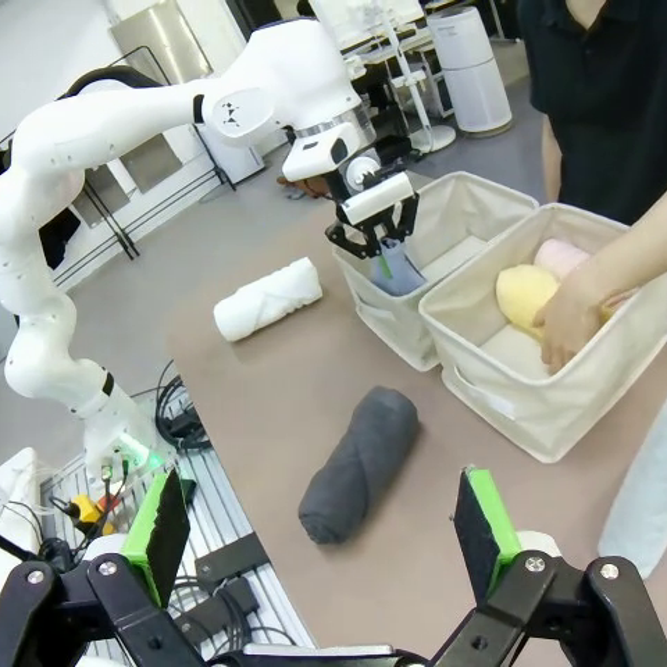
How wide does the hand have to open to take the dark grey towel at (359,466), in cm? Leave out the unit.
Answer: 8.1
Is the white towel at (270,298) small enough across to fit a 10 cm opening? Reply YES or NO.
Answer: YES
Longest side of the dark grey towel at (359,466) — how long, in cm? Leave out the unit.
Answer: 21.2
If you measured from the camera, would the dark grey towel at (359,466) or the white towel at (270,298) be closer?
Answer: dark grey towel
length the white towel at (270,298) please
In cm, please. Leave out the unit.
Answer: 21.1
